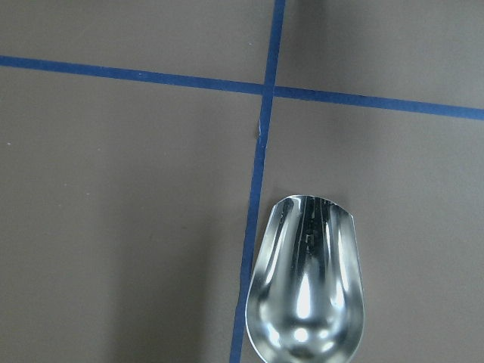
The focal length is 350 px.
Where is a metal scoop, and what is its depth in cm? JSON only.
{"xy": [305, 311], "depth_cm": 30.3}
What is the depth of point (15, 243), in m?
0.331
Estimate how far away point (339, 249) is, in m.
0.311
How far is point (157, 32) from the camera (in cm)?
33.1
